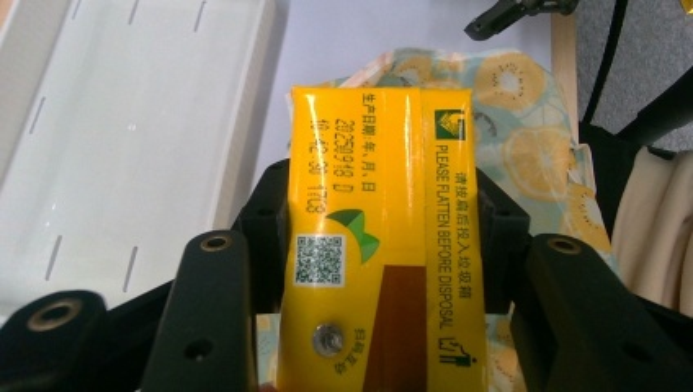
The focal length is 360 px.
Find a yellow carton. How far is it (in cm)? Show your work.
Position in the image: (381, 332)
Edges: (291, 240), (478, 240)
Size in the image = 478 - 291 = 187 px
Physical size ≈ 4.4 cm
Depth = focal length · physical size / size in the image = 360 · 4.4 / 187 = 8.5 cm
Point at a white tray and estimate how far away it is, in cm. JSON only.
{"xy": [128, 77], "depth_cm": 31.4}
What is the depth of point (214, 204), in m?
0.276
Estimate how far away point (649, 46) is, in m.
1.059
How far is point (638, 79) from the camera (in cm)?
103.2
